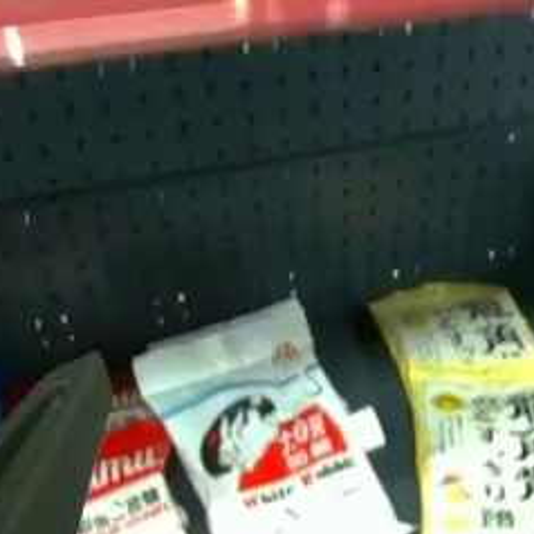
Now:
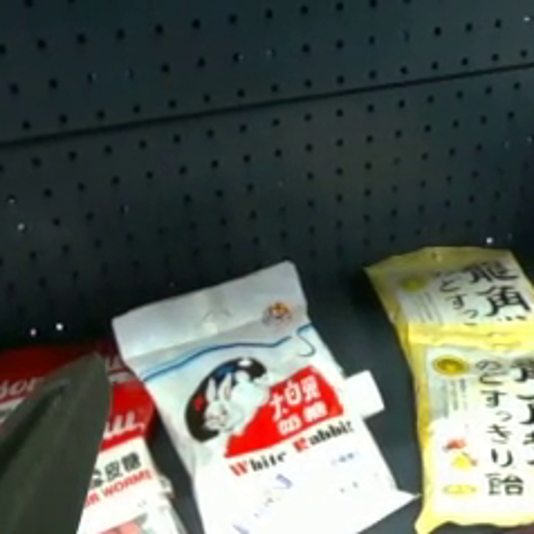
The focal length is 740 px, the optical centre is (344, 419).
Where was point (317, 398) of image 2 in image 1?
[323, 434]
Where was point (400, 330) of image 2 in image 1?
[401, 367]
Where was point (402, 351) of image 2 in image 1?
[403, 386]
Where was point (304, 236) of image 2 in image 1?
[311, 275]
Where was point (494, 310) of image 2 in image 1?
[490, 347]
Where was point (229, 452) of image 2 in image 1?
[242, 486]
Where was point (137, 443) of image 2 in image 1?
[157, 478]
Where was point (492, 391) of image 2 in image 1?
[487, 428]
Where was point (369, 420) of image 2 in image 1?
[371, 455]
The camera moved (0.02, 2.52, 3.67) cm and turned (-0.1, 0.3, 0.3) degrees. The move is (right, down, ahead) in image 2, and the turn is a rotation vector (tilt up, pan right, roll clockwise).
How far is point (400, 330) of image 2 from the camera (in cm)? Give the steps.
In image 1: (401, 367)
Lens distortion: small
Corrected for the turn = (401, 367) rotated by (0.1, -0.3, -0.3) degrees = (397, 365)
Disparity in y = 365 - 330 = 35 px
Pixels from centre = 365 - 419 = -54 px
Depth = (focal length * move down - pixels from centre * move ahead) / disparity = (740 * 2.52 - (-54) * 3.67) / 35 = (1864.8 - (-198.18)) / 35 = 2062.98 / 35 = 58.9 cm
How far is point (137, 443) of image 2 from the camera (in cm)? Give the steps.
In image 1: (157, 478)
Lens distortion: small
Corrected for the turn = (157, 478) rotated by (0.1, -0.3, -0.3) degrees = (153, 478)
Disparity in y = 478 - 443 = 35 px
Pixels from centre = 478 - 419 = 59 px
Depth = (focal length * move down - pixels from centre * move ahead) / disparity = (740 * 2.52 - 59 * 3.67) / 35 = (1864.8 - 216.53) / 35 = 1648.27 / 35 = 47.1 cm
